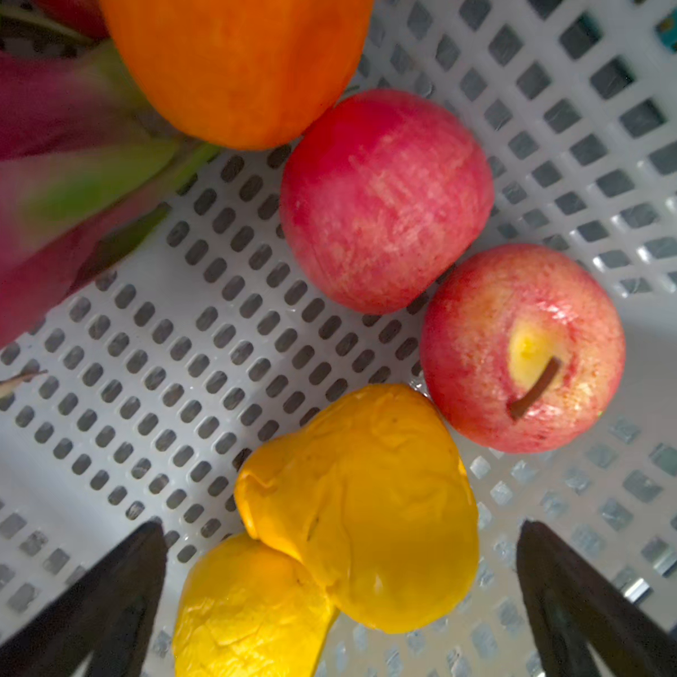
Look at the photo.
With scissors working down from the picture's top, which of the orange near x=240, y=69 or the red apple near x=522, y=351 do they reach first?
The orange.
With a gradient filter shading the lower part of the frame, which of the orange near x=240, y=69 or the yellow fruit near x=353, y=492 receives heavier shading?
The yellow fruit.
Suppose the orange near x=240, y=69 and the yellow fruit near x=353, y=492 trade spots. Would the orange near x=240, y=69 then be the one farther right in the image?
Yes.
A vertical line starts at the photo's centre and slides sideways. To reach a side edge without ever crossing the red apple near x=522, y=351, which way should it slide, left or right?
Left.
If someone who confuses left with right were asked to point at the object on the left here, which would they point at, the orange near x=240, y=69 or the red apple near x=522, y=351?
The red apple.
